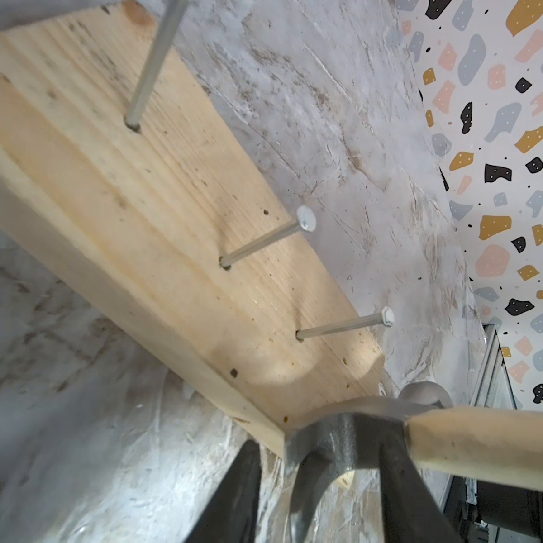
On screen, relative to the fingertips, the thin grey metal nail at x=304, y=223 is higher.
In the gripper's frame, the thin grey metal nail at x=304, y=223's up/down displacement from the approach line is 63 mm up.
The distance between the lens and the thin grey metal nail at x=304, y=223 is 84 mm.
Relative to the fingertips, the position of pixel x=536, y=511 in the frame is lower.
